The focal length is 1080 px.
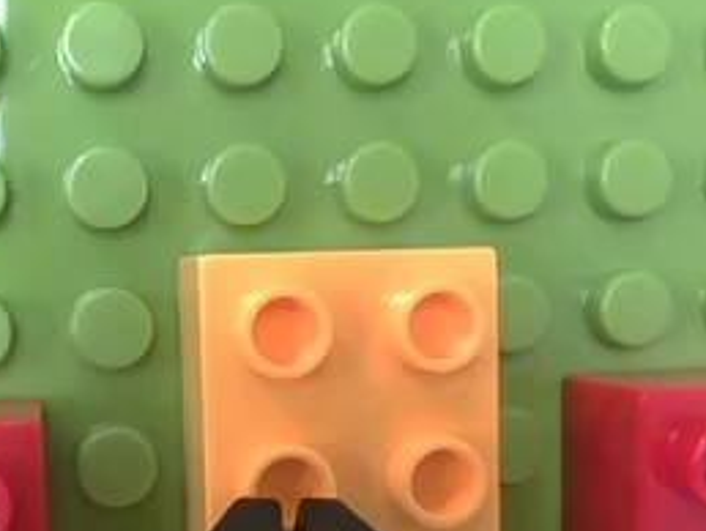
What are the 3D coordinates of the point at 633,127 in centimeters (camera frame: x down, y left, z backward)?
(-1.6, -3.2, -13.4)

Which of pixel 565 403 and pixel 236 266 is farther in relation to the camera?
pixel 565 403

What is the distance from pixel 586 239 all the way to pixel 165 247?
0.163 ft

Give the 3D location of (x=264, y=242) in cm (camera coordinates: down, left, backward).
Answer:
(-0.3, 1.0, -12.3)

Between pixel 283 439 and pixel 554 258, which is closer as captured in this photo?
pixel 283 439

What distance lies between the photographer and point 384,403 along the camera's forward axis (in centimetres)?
11.1

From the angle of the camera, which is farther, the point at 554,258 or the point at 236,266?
the point at 554,258

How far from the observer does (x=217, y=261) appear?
10.8cm

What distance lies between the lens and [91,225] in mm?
117

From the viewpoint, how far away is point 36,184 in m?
0.117

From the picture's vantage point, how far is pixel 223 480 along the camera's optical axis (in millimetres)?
108

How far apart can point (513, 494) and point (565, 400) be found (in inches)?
0.50

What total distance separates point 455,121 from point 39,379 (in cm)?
5.6

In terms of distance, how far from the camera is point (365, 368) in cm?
11.1

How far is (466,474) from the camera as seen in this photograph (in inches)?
4.40

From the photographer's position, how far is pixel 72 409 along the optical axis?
118 millimetres

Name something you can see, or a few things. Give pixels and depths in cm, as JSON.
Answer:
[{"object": "yellow brick", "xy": [362, 343], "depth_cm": 11.1}]

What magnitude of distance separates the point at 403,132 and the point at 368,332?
0.090 ft
